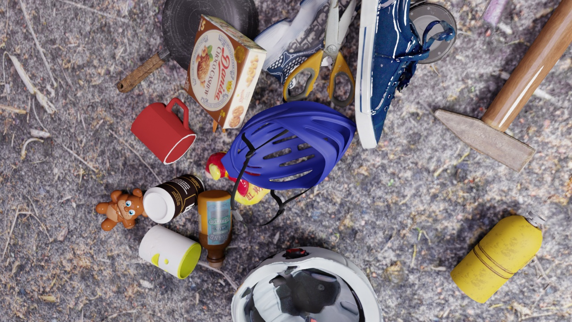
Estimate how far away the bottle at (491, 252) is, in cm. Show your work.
Edge pixels: (463, 292), (539, 216)
Physical span ≈ 17.5 cm
Span in pixels = sqrt((539 - 463)^2 + (292 - 216)^2) = 107 px
Focal length ≈ 410 px
Distance = focal length * physical span / span in pixels = 410 * 17.5 / 107 = 67.1 cm
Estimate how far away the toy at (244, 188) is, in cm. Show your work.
Edge pixels: (208, 157), (259, 201)
Physical span ≈ 13.2 cm
Span in pixels = sqrt((259 - 208)^2 + (201 - 157)^2) = 67 px
Distance = focal length * physical span / span in pixels = 410 * 13.2 / 67 = 80.8 cm
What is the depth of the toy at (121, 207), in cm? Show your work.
Edge pixels: (95, 209), (142, 199)
Physical span ≈ 10.8 cm
Span in pixels = sqrt((142 - 95)^2 + (209 - 199)^2) = 48 px
Distance = focal length * physical span / span in pixels = 410 * 10.8 / 48 = 92.2 cm
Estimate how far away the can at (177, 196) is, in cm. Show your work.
Edge pixels: (144, 211), (204, 186)
Physical span ≈ 12.9 cm
Span in pixels = sqrt((204 - 144)^2 + (211 - 186)^2) = 65 px
Distance = focal length * physical span / span in pixels = 410 * 12.9 / 65 = 81.4 cm
